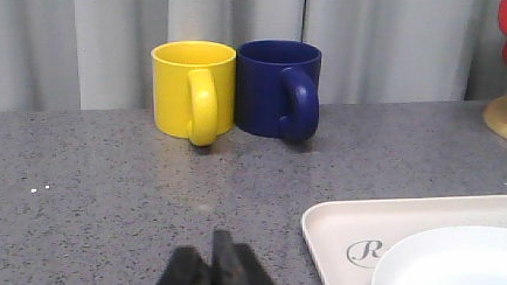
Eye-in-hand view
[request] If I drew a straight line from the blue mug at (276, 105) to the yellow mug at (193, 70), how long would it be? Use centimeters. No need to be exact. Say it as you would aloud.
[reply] nine centimetres
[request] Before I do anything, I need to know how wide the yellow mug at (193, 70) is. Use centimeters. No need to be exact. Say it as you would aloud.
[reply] eight centimetres
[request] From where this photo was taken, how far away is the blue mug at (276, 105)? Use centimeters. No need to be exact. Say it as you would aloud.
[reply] fifty-nine centimetres
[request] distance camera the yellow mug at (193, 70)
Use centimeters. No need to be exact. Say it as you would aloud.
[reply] fifty-six centimetres
